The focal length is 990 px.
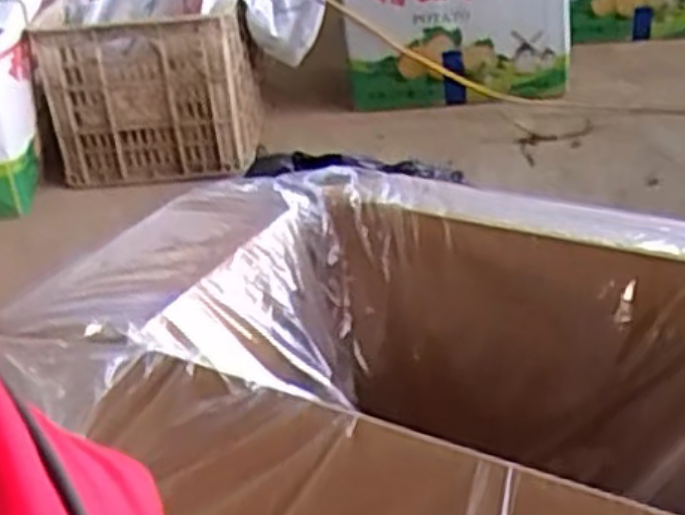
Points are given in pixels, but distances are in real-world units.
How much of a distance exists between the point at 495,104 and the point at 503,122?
0.057 m

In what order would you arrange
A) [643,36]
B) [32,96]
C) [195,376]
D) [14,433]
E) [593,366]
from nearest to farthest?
[14,433] → [195,376] → [593,366] → [32,96] → [643,36]

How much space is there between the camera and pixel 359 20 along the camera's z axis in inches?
76.18

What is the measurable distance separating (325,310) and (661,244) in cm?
31.1

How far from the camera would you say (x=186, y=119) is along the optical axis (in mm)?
1774

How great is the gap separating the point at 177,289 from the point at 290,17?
3.709 feet

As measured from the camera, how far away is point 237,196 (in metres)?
0.971

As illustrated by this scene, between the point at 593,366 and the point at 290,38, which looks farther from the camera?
the point at 290,38

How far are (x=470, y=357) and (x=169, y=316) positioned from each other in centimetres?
29.3

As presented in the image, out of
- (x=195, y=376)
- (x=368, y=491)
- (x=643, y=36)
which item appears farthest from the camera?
(x=643, y=36)

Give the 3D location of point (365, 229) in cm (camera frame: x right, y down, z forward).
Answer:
(2.2, -2.6, 91.7)

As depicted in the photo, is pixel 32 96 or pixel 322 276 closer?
pixel 322 276

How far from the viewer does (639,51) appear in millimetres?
2137

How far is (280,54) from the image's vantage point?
1903mm

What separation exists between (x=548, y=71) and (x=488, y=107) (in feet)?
0.539

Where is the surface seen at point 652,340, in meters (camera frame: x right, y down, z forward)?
(0.252, 0.068, 0.797)

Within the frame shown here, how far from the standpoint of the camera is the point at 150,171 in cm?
181.8

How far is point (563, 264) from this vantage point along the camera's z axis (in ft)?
2.718

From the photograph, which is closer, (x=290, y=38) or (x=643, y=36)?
(x=290, y=38)

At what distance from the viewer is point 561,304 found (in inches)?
33.26

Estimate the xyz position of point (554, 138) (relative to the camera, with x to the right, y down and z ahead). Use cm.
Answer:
(38.5, -21.6, 177.8)

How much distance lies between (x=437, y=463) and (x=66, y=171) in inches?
53.55

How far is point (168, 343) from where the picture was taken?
737 mm
